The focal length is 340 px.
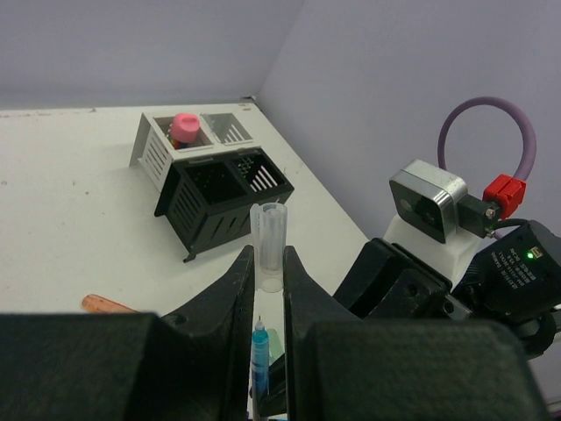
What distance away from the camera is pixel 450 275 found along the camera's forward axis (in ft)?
0.691

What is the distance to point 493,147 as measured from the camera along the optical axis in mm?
666

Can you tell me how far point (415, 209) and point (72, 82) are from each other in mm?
718

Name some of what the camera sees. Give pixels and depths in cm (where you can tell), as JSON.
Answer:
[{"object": "pink glue stick", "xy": [184, 128], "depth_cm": 54.7}, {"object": "clear pen cap", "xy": [269, 239]}, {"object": "black mesh organizer", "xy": [209, 189]}]

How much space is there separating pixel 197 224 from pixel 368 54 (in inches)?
22.78

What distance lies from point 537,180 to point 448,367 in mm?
754

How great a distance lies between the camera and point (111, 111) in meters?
0.704

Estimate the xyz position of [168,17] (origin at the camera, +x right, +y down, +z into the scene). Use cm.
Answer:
(-23.6, -39.3, 68.1)

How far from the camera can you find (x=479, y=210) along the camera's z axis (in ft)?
0.610

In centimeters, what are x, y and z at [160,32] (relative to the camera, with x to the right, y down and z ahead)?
(-25.7, -37.1, 69.4)

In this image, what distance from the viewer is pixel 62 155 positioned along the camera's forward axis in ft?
1.912

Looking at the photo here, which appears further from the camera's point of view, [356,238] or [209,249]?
[356,238]

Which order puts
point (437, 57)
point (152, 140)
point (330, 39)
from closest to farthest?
point (152, 140), point (437, 57), point (330, 39)

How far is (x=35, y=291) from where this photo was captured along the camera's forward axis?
437 mm

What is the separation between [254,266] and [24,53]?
68.2cm

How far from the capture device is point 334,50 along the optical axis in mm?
849

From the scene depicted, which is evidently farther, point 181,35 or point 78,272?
point 181,35

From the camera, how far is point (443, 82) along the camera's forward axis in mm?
701
